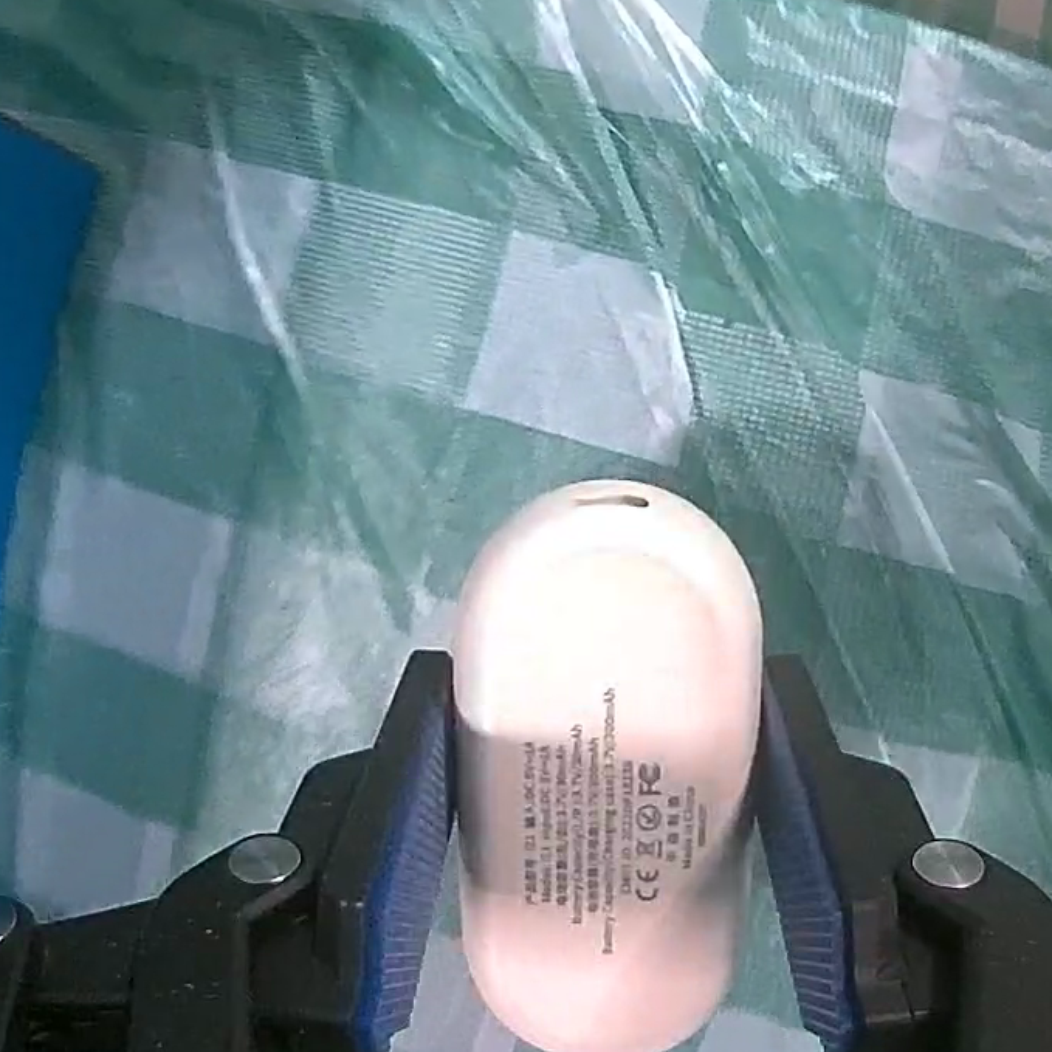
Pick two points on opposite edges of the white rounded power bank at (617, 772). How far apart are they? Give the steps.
Actual span: about 3.3 cm
Endpoints: (454, 772), (753, 772)
Span in pixels = 753 - 454 = 299 px
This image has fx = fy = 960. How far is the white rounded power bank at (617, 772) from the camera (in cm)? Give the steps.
Distance = focal length * actual span / span in pixels = 960 * 3.3 / 299 = 10.6 cm
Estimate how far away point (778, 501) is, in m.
0.148
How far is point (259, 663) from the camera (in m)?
0.150
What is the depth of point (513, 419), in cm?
14.9
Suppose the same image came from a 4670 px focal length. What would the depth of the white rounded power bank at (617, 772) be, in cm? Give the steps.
Distance = focal length * actual span / span in pixels = 4670 * 3.3 / 299 = 51.5 cm
